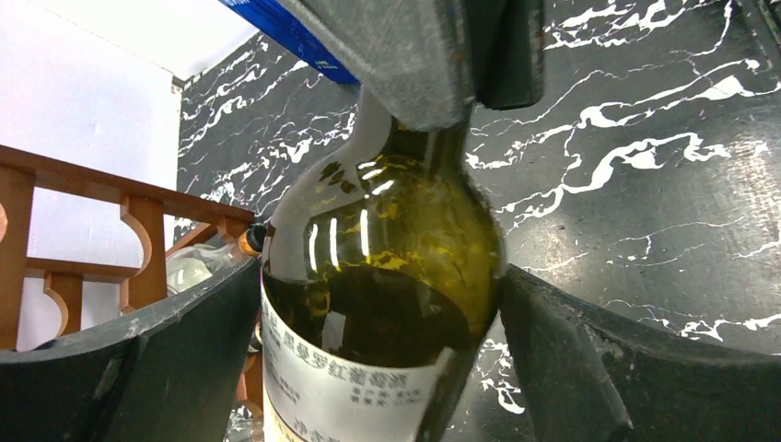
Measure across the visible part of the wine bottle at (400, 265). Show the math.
True size ~ 6.6 cm
Endpoints: (262, 265), (504, 265)
Size in the image = 504 - 262 = 242 px
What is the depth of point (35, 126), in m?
0.546
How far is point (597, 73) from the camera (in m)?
0.306
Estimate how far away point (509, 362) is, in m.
0.301
